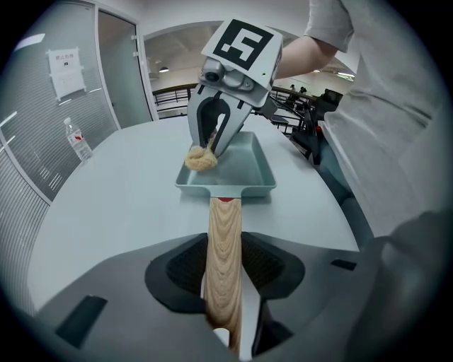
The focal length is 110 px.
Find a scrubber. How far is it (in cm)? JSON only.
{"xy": [200, 160], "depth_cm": 14.8}
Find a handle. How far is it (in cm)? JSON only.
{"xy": [224, 240], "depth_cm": 9.8}
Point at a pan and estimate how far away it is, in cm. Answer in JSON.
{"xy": [248, 170], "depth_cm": 23.2}
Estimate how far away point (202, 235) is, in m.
0.095
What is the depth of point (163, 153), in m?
0.274
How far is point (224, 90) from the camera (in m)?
0.118
